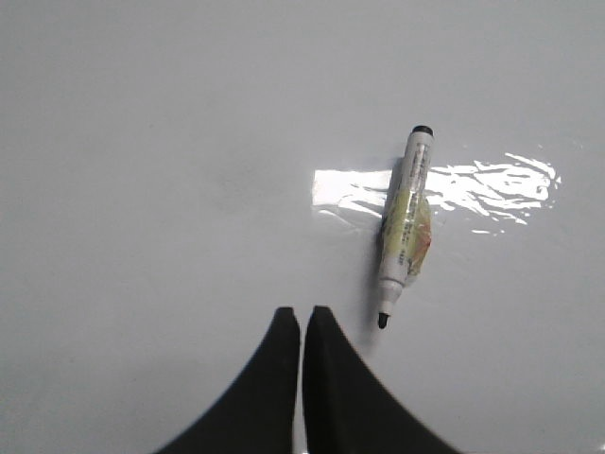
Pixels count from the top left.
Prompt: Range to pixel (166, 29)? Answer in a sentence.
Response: Pixel (166, 29) sits 0.342 meters from the camera.

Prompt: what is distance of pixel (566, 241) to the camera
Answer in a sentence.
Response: The range from the camera to pixel (566, 241) is 0.299 meters.

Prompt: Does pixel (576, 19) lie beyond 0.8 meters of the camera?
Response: no

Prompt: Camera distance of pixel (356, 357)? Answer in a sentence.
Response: Seen from the camera, pixel (356, 357) lies at a depth of 0.090 meters.

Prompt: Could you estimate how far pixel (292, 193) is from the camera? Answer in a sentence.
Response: Looking through the camera, pixel (292, 193) is about 0.298 meters away.

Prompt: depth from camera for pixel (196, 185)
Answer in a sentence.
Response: Along the camera's viewing axis, pixel (196, 185) is 0.296 meters out.

